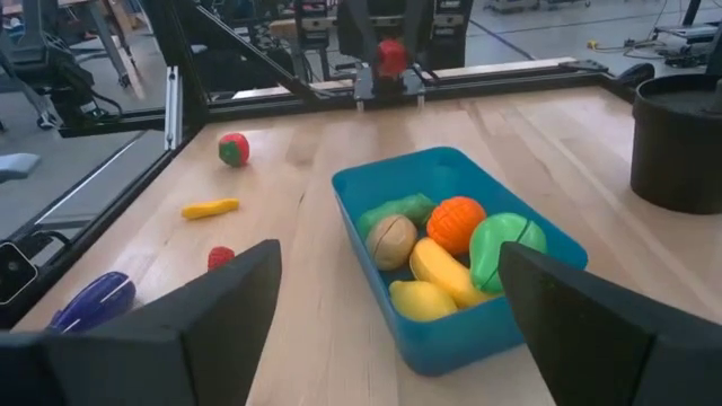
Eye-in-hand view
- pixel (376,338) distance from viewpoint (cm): 27
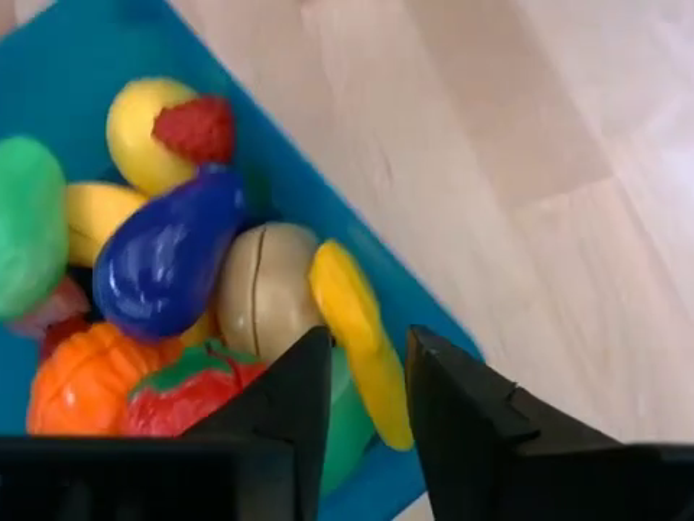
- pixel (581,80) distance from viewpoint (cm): 20
